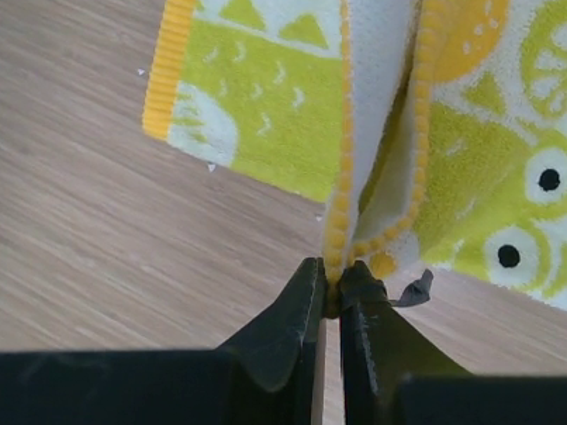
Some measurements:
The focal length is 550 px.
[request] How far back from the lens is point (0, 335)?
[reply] 410 millimetres
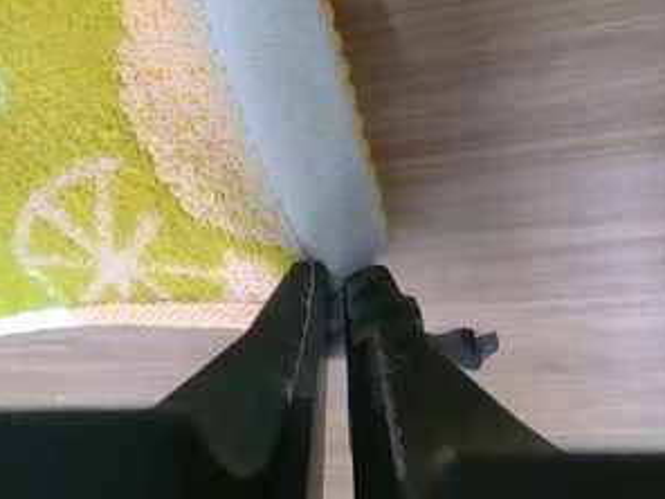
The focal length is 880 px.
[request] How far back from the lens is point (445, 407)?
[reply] 87 millimetres
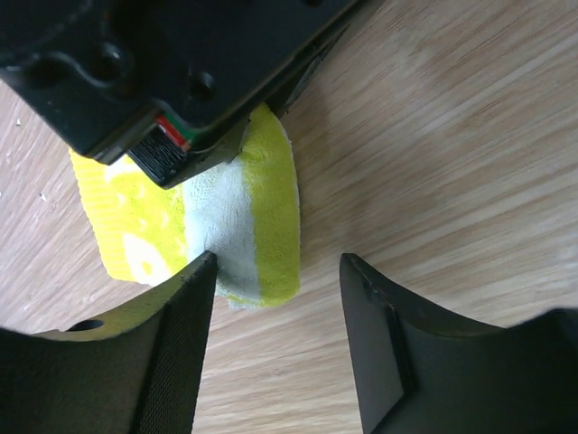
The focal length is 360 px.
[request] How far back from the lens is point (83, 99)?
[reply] 42 millimetres
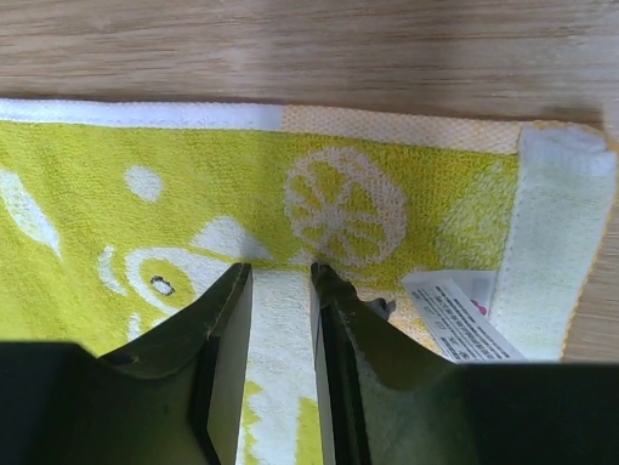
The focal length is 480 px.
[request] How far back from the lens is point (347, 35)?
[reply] 105 millimetres
